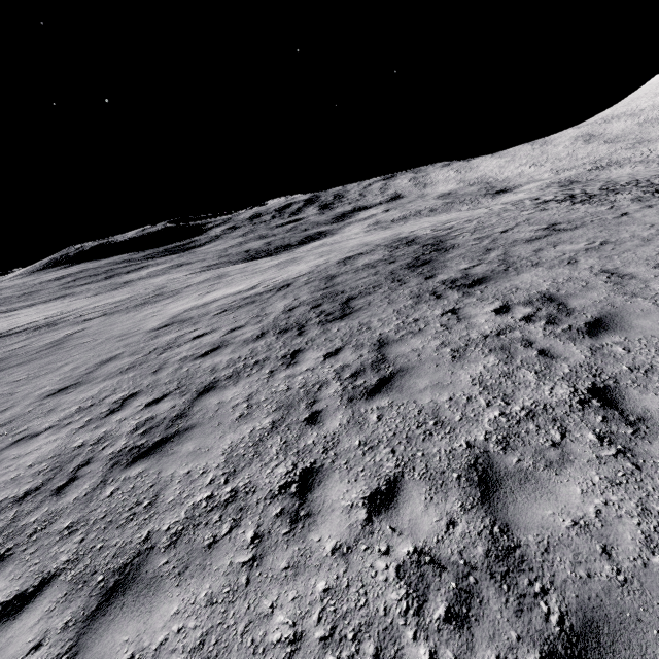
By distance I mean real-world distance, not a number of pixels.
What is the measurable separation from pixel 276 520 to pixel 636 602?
3192mm

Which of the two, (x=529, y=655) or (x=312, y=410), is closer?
(x=529, y=655)

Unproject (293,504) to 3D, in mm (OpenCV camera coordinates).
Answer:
(-426, 2092, 3949)

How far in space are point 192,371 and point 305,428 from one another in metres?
4.63

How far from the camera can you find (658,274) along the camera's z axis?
25.0ft

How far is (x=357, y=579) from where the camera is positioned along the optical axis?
3016mm

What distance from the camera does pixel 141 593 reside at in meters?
3.36

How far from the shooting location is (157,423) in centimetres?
648

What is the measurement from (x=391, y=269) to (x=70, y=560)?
12.9 meters

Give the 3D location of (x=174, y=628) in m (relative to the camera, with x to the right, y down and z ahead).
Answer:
(-1.40, 2.71, 2.98)

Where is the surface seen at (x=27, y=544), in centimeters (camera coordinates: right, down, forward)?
(-397, 282, 433)

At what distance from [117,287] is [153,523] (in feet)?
272

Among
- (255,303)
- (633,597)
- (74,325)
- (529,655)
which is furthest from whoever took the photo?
(74,325)

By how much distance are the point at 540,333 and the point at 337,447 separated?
4581 millimetres

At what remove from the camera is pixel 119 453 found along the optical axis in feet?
19.0

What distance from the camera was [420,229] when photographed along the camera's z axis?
26828 mm

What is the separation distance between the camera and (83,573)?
3734 mm

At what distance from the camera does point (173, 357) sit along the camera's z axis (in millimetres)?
9836

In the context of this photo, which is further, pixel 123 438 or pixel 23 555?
pixel 123 438

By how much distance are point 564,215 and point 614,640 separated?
19904 mm

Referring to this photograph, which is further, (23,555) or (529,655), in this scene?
(23,555)

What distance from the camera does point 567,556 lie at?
9.22 ft

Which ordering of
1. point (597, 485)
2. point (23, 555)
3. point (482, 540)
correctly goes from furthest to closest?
point (23, 555) → point (597, 485) → point (482, 540)
